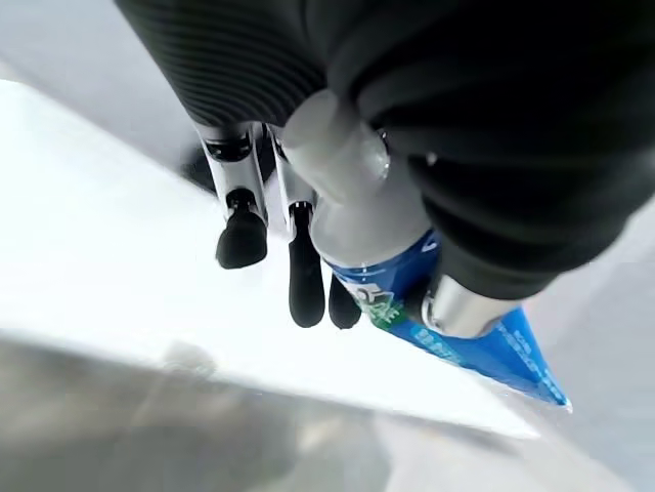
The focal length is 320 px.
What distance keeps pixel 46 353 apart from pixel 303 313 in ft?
0.427

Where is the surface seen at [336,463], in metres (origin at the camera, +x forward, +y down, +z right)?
(0.193, 0.118, 0.001)

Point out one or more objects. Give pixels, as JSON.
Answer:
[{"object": "tube", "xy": [495, 345]}]

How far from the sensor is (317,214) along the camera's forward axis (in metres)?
0.095

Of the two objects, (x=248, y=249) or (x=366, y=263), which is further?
(x=248, y=249)

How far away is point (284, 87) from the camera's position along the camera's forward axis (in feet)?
0.213

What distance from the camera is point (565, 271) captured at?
6.1cm

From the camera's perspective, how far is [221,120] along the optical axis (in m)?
0.091

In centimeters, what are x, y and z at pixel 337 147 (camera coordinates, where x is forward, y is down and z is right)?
(7.1, -2.6, 0.1)

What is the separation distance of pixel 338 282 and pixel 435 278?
0.184 feet

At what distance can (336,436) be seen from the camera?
0.699ft

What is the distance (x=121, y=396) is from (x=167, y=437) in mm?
32

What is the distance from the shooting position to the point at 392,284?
0.366ft

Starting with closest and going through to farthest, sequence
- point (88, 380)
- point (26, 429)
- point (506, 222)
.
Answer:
point (506, 222), point (26, 429), point (88, 380)

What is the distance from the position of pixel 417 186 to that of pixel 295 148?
0.094 ft

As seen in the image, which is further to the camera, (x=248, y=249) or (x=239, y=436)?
(x=239, y=436)

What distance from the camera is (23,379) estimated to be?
13.9cm

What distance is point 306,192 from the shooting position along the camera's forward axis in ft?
0.452
